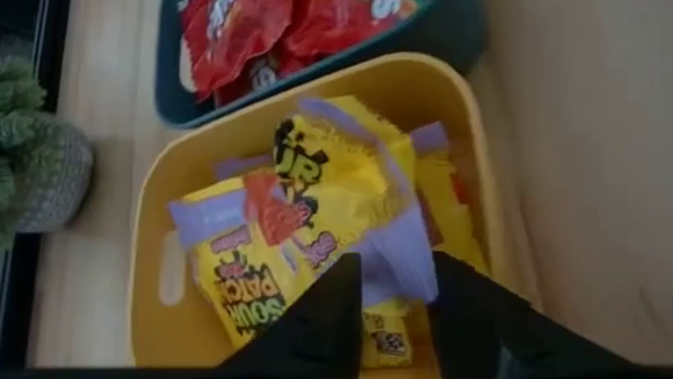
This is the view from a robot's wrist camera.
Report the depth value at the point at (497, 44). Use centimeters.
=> Somewhere near 18.4 centimeters.
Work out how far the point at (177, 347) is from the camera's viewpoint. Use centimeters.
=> Approximately 18.6 centimeters.
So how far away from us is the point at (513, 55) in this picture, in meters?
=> Maybe 0.179 meters.
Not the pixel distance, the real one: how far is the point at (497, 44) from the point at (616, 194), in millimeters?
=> That's roughly 78 millimeters.
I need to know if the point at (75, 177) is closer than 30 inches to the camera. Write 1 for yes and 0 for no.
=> 1
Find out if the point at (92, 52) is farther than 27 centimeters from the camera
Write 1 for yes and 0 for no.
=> 1
